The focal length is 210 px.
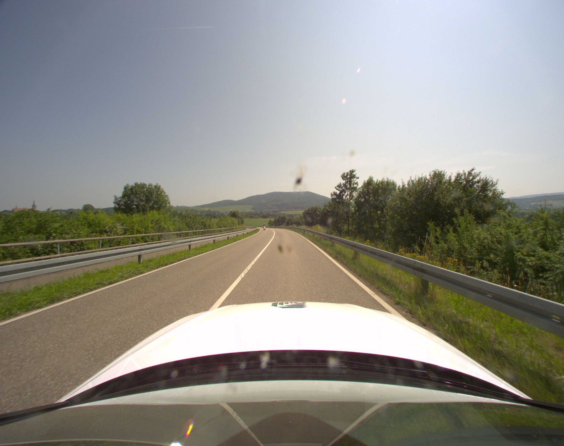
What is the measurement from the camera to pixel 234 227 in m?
43.5

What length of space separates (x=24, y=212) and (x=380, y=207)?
2033cm

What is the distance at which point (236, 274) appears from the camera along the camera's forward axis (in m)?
6.34

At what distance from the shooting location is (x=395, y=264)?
16.4ft

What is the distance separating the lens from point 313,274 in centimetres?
606

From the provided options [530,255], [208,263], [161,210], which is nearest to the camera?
[530,255]

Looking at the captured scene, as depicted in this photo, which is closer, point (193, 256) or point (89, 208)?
point (193, 256)

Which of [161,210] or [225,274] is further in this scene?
[161,210]

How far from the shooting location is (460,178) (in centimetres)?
954

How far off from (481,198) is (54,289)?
44.7 feet

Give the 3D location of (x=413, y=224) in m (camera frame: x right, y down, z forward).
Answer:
(5.48, 0.13, 9.10)

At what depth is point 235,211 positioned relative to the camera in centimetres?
6347

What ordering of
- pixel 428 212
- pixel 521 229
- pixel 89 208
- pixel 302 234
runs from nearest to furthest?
pixel 521 229
pixel 428 212
pixel 89 208
pixel 302 234

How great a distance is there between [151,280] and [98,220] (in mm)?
10715

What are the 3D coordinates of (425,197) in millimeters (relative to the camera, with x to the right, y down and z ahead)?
(6153, -1051, 9326)

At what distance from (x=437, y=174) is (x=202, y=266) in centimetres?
1085

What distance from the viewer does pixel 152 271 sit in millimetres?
6771

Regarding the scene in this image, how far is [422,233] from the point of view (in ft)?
28.5

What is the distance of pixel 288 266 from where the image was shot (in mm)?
7225

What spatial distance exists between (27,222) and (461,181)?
63.3ft

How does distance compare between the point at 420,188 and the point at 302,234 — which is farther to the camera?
the point at 302,234

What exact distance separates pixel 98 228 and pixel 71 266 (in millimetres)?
9561

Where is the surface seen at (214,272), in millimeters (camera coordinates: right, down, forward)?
(-2197, 1538, 6498)
